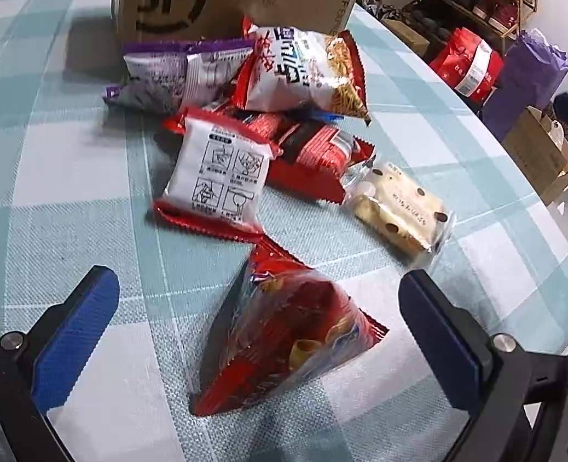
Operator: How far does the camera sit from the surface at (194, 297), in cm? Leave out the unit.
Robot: 19.6
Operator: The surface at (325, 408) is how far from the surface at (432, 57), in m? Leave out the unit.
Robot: 2.227
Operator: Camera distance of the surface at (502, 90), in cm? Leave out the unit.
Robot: 134.8
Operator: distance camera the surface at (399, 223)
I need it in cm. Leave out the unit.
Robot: 25.4
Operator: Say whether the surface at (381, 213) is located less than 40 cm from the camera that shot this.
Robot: Yes
